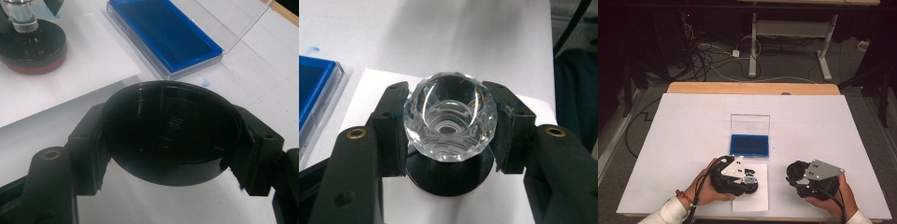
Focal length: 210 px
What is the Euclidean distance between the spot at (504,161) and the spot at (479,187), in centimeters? around 7.3 cm
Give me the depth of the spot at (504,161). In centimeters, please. around 8.4 cm
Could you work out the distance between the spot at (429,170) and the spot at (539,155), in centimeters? around 5.0 cm
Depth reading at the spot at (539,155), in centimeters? around 7.2 cm
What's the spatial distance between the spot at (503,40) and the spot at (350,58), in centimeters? around 14.9 cm
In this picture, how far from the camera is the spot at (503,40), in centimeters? around 21.3 cm
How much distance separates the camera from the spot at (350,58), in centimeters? around 19.7 cm
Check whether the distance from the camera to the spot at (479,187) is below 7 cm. nope
